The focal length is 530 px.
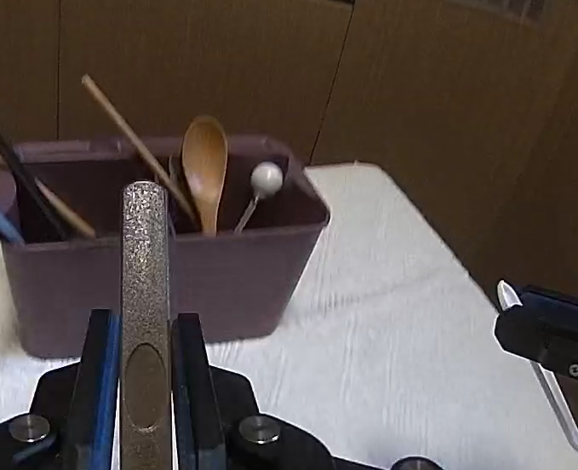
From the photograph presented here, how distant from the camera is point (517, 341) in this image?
190 millimetres

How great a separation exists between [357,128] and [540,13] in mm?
384

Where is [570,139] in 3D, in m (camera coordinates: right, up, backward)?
(0.514, 0.151, -0.829)

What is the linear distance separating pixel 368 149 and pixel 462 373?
567 millimetres

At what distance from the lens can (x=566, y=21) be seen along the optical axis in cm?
75.5

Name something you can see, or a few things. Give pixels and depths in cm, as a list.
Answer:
- metal spoon [147,380]: 10.8 cm

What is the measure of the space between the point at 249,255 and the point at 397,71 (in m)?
0.609

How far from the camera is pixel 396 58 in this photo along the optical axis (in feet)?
2.597

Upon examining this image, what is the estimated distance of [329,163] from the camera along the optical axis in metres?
0.915

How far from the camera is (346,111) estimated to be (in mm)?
851

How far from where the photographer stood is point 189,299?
1.005ft

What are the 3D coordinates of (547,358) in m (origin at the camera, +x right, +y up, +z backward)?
(0.100, -0.046, -0.177)

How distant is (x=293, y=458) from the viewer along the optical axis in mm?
76

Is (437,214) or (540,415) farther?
(437,214)

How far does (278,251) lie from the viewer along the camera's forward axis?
1.005 feet

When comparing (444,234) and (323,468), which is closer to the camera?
(323,468)

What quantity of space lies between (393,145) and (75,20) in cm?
56.9

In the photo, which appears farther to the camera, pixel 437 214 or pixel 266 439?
pixel 437 214
